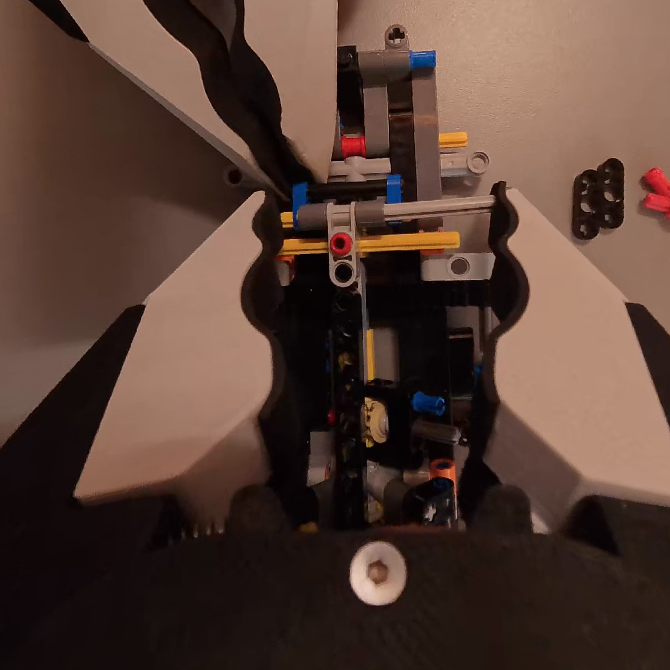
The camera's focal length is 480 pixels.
**What distance is the spot at pixel (332, 195) from the camera at (centimeters)?**
13.6 cm

**What distance is the spot at pixel (610, 601) from the camera at (centimeters)?**
5.1 cm

**What distance is the spot at pixel (561, 460) from the camera at (centimeters)?**
6.6 cm

**What distance is the spot at pixel (572, 291) from the camera at (centimeters)?**
9.0 cm

